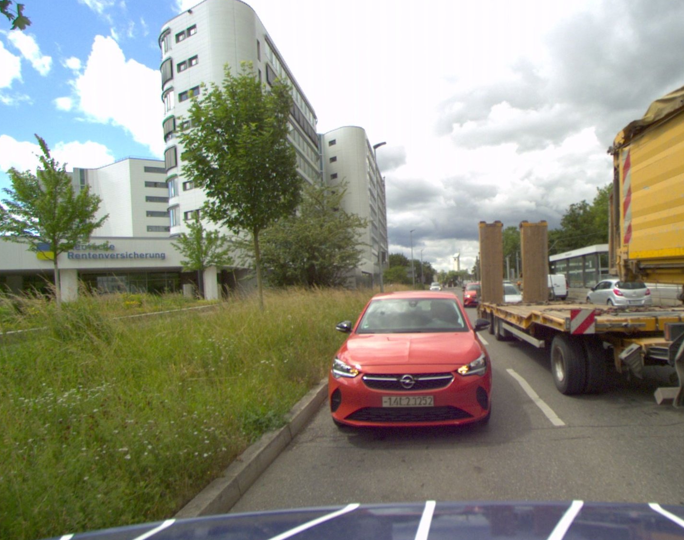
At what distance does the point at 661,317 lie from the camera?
223 inches

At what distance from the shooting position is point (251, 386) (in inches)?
227

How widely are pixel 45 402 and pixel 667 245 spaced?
6.61 meters

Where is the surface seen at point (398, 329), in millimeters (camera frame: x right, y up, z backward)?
(879, -877, -6261)

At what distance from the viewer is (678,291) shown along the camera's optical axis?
2354 millimetres

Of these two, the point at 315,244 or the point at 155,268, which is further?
the point at 155,268

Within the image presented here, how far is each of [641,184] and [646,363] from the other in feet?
7.82

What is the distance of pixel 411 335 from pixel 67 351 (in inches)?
199

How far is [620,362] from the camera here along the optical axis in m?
4.57

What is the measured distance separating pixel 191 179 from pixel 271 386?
7.85 metres

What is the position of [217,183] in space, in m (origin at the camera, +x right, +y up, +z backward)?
(-2.74, 2.02, -11.17)

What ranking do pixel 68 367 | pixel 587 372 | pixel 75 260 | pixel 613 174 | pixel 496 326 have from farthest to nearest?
pixel 75 260 > pixel 496 326 > pixel 68 367 > pixel 587 372 > pixel 613 174

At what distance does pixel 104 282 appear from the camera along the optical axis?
45.3 metres

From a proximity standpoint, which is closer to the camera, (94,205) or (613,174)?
(613,174)

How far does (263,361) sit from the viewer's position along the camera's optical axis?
701 centimetres

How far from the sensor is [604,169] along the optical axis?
126 inches

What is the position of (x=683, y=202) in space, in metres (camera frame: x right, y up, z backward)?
(2.02, 0.40, -2.23)

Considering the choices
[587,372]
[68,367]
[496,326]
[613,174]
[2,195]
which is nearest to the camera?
[613,174]

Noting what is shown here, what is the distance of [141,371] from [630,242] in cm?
590

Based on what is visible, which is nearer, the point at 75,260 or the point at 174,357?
the point at 174,357

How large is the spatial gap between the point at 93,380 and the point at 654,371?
241 inches

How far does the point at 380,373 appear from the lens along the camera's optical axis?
4173 millimetres

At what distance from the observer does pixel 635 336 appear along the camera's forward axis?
4500 millimetres
